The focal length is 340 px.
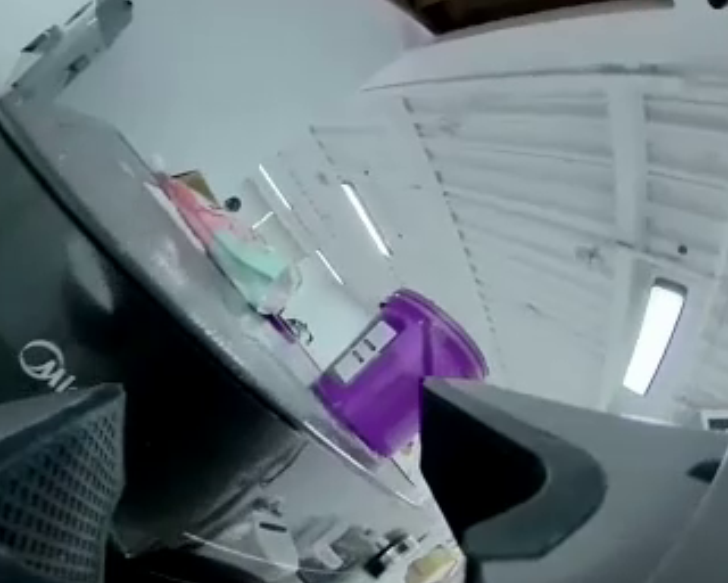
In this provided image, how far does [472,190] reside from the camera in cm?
273.5

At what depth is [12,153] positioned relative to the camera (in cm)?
6.7

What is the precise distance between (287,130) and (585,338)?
2982mm

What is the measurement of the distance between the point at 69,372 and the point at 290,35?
1629mm

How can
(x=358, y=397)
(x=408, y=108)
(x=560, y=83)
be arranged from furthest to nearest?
1. (x=408, y=108)
2. (x=560, y=83)
3. (x=358, y=397)

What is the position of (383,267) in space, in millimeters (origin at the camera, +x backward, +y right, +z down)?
(-5217, 293, -348)

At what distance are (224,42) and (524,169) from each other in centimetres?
197.2

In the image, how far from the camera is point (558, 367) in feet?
12.163

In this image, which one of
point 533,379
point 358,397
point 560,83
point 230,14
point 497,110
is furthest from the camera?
point 533,379

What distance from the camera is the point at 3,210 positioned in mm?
69

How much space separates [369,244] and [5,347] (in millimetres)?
4824

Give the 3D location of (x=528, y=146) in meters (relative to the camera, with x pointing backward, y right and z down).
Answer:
(-2.002, 1.060, -0.840)

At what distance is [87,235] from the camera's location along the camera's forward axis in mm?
91

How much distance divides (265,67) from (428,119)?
1.546 metres

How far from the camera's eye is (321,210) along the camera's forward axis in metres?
5.060

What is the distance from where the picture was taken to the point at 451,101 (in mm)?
2128

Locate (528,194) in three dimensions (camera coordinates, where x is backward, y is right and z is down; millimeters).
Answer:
(-2317, 1166, -622)

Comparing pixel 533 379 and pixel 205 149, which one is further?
pixel 533 379

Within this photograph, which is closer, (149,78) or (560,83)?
(149,78)

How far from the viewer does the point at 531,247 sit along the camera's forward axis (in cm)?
272.2

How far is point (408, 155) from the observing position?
2911 millimetres

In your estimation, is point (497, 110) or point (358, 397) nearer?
point (358, 397)

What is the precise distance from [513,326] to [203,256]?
4.042 meters
